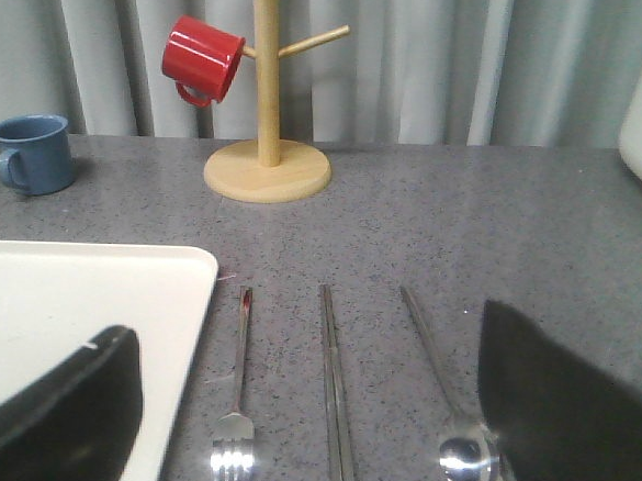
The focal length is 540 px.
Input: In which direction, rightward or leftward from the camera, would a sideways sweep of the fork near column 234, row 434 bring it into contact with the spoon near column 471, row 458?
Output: Rightward.
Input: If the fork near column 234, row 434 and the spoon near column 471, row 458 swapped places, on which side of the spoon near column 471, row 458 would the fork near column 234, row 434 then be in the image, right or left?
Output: Right.
